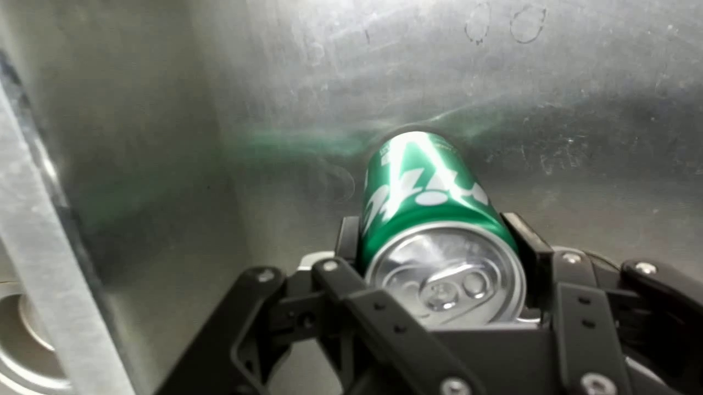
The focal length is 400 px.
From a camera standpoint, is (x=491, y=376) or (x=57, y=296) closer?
(x=491, y=376)

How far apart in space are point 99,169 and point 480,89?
0.585ft

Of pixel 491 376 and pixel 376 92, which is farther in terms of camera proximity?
pixel 376 92

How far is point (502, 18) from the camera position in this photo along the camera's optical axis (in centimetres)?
20.0

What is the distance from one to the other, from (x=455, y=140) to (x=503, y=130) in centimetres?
2.6

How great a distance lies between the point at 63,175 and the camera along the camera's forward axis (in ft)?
0.346

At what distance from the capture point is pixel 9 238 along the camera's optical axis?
109 millimetres

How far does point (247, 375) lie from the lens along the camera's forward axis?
3.32 inches

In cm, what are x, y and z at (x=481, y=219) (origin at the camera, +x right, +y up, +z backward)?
(4.2, -0.7, -13.3)

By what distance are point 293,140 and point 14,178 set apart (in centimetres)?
14.5

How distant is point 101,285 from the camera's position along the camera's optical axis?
115 mm

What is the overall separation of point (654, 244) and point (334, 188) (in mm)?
192

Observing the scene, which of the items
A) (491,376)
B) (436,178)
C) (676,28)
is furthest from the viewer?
(676,28)

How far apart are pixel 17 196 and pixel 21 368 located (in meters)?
0.328

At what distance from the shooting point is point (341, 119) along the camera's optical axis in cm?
22.8

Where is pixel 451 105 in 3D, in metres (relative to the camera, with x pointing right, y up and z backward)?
(0.053, 0.051, -0.219)

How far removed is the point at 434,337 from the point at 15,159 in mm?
110

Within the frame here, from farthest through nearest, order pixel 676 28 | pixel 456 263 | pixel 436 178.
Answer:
pixel 676 28 → pixel 436 178 → pixel 456 263

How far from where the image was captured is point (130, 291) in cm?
12.5

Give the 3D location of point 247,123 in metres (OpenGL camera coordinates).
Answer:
(-0.062, 0.044, -0.233)

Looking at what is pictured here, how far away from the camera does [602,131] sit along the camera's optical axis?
0.709ft

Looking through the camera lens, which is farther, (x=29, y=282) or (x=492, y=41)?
(x=492, y=41)

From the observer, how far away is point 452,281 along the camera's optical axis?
0.134 meters
